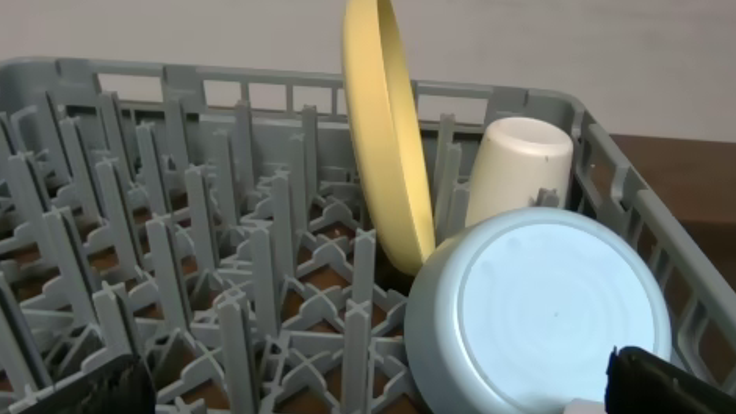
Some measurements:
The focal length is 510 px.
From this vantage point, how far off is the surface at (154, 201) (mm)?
384

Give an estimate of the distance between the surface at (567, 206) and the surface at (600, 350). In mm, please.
227

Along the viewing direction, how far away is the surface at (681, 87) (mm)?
578

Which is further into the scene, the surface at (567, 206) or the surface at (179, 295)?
surface at (567, 206)

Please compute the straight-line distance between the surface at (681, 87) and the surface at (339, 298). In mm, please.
497

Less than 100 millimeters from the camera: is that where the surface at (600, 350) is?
no

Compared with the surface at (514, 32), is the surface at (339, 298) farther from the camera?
no

